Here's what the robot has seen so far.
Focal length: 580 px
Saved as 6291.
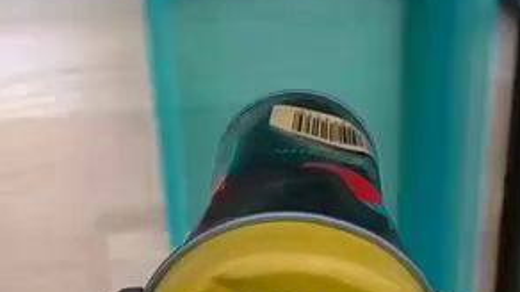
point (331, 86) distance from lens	11 in
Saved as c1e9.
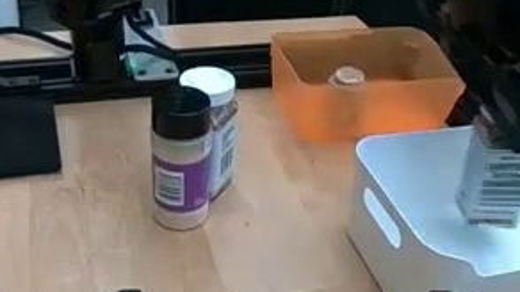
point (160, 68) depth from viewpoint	26 in
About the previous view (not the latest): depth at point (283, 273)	3 in
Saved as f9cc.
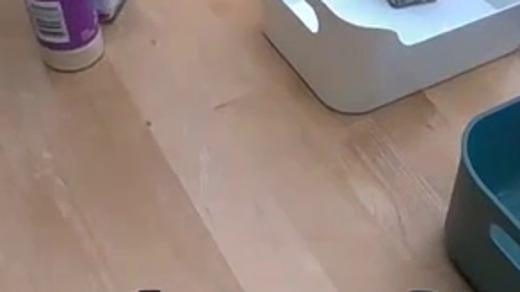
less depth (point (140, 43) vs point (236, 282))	point (236, 282)
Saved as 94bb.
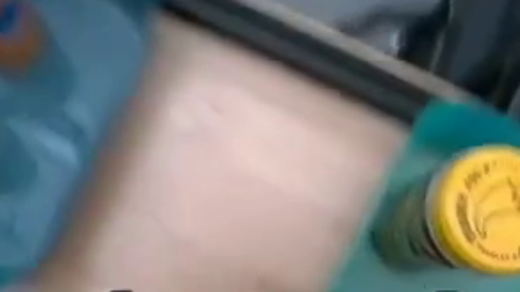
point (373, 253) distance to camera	13 in
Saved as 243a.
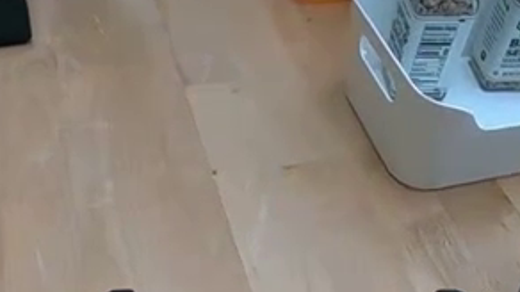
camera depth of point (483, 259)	14 in
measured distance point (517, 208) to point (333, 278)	5 in
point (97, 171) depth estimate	15 in
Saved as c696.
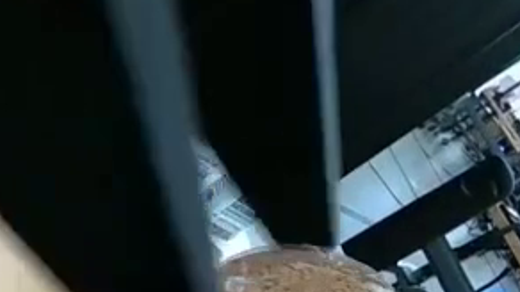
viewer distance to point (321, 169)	4 in
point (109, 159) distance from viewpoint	2 in
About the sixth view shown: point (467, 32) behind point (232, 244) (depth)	50 in
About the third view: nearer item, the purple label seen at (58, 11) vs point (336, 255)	point (336, 255)
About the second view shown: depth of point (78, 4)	22 in
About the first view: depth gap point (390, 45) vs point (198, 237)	8 in
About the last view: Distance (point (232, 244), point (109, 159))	18 in
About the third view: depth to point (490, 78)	17 in
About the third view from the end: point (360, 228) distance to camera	13 in
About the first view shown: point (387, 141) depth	12 in
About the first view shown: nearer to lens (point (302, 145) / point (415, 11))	point (302, 145)
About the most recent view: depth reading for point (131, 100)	2 in
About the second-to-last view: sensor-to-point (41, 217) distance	14 in
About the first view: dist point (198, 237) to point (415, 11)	9 in
